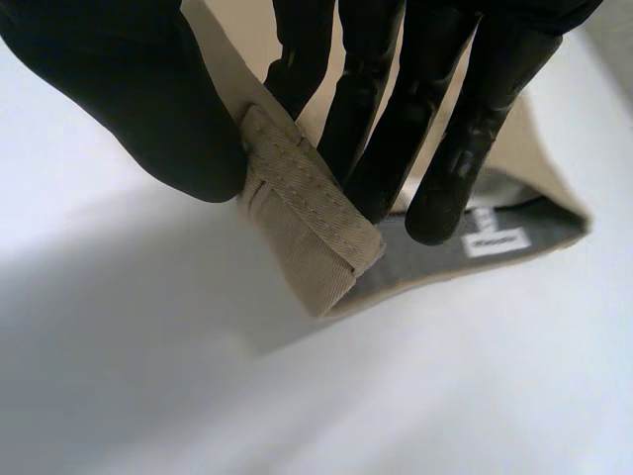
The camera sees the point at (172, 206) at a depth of 215 millimetres.
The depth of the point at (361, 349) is 237 millimetres.
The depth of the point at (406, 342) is 249 millimetres.
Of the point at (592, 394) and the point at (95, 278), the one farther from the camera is the point at (592, 394).
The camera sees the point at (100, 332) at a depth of 190 millimetres.
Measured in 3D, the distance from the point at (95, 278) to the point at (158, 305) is 33 millimetres.
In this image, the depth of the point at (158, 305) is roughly 201 millimetres.
